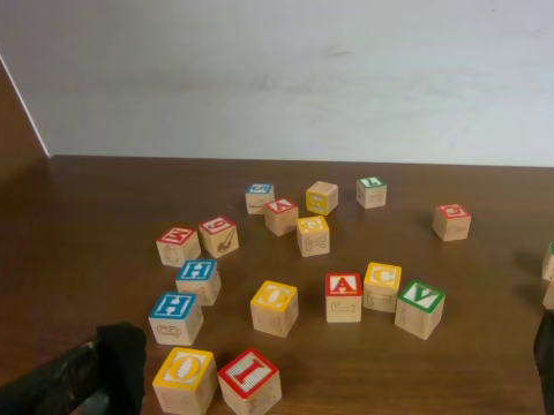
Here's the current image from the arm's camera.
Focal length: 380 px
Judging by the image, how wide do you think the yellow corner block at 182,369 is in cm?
3.1 centimeters.
